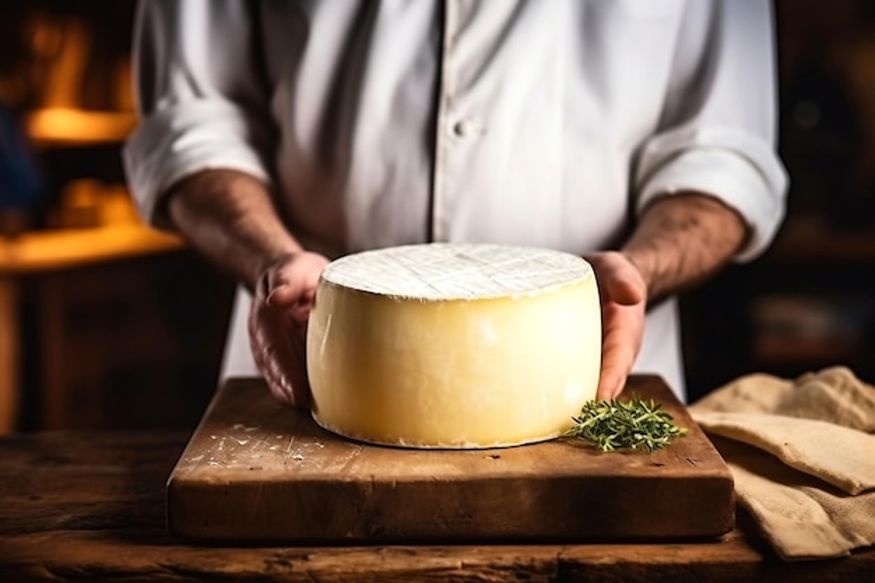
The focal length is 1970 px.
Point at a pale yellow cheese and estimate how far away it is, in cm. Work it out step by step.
Location: (453, 344)
Edge pixels: (308, 353), (598, 336)
Size in pixels = √((598 − 308)² + (353 − 336)²) = 290 px
Physical size ≈ 22.6 cm
Depth = focal length × physical size ÷ size in pixels = 1970 × 22.6 ÷ 290 = 153.5 cm
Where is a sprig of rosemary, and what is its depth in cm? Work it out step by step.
Location: (625, 425)
Edge pixels: (575, 422), (685, 428)
Size in pixels = √((685 − 575)² + (428 − 422)²) = 110 px
Physical size ≈ 8.6 cm
Depth = focal length × physical size ÷ size in pixels = 1970 × 8.6 ÷ 110 = 154.0 cm
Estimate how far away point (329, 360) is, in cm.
156.6
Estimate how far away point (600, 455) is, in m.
1.500
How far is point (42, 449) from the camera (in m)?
1.701
